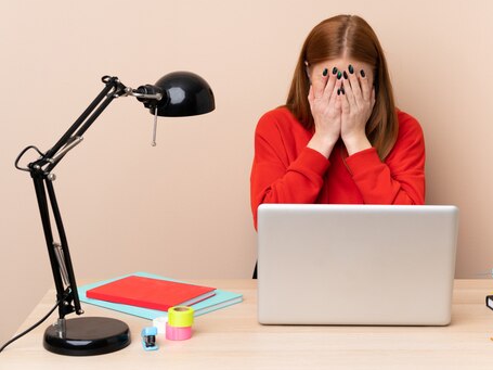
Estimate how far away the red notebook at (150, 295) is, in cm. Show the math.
Edges: (85, 295), (215, 289)
Actual size ≈ 26.4 cm
Size in pixels = √((215 - 85)² + (295 - 289)²) = 130 px
Focal length ≈ 740 px
Distance = focal length · actual size / size in pixels = 740 · 26.4 / 130 = 150.3 cm
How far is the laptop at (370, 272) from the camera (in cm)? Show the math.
Edges: (258, 265), (455, 265)
Actual size ≈ 35.1 cm
Size in pixels = 455 - 258 = 197 px
Distance = focal length · actual size / size in pixels = 740 · 35.1 / 197 = 131.8 cm
